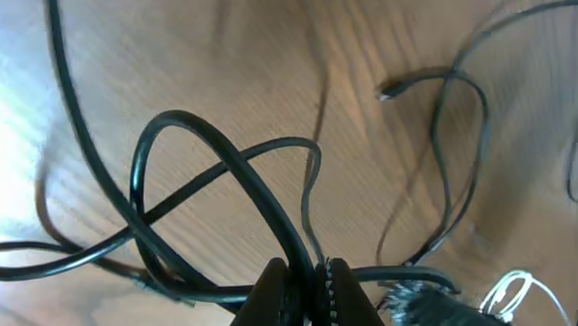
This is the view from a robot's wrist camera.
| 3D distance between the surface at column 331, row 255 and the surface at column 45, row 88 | 25.5 cm |
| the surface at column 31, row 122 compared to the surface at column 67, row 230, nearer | the surface at column 31, row 122 |
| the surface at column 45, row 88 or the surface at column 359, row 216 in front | the surface at column 45, row 88 |
